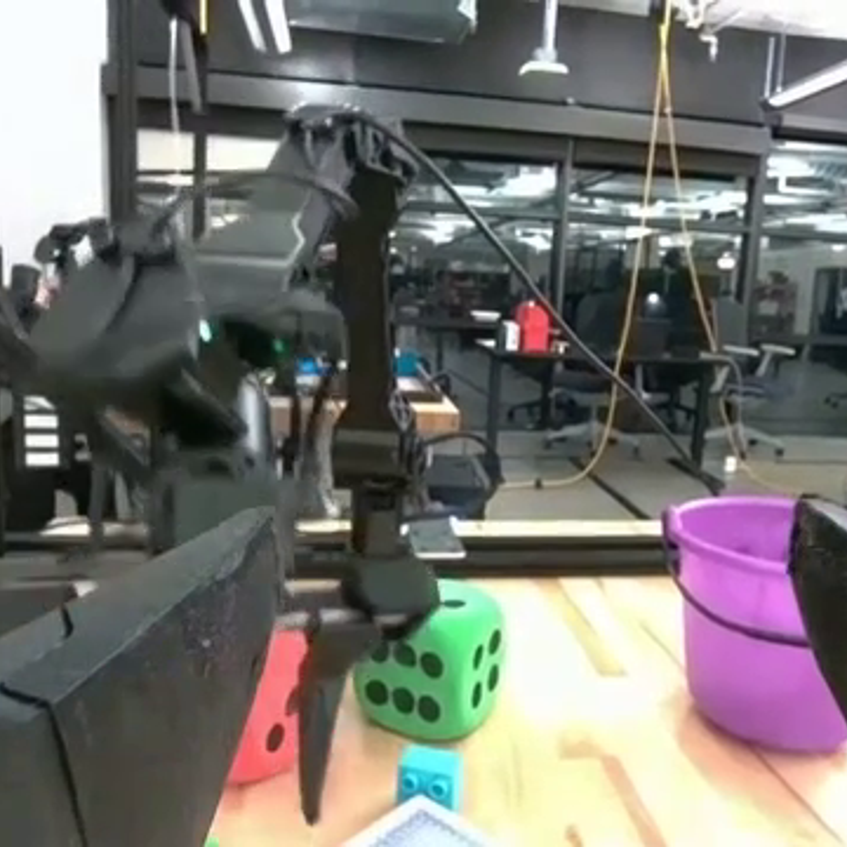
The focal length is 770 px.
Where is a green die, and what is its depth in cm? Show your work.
Position in the image: (427, 681)
Edges: (387, 728), (500, 612)
Span in pixels = sqrt((500 - 387)^2 + (728 - 612)^2) = 162 px
Actual span ≈ 10.1 cm
Depth = focal length * actual span / span in pixels = 770 * 10.1 / 162 = 48.0 cm
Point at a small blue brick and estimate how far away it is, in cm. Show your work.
Position in the image: (427, 765)
Edges: (398, 772), (463, 782)
Span in pixels = sqrt((463 - 398)^2 + (782 - 772)^2) = 66 px
Actual span ≈ 3.5 cm
Depth = focal length * actual span / span in pixels = 770 * 3.5 / 66 = 40.8 cm
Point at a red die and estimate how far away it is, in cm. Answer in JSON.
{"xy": [271, 732], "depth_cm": 42.4}
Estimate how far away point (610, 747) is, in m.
0.482
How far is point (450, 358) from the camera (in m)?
4.530
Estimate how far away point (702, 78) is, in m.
4.712
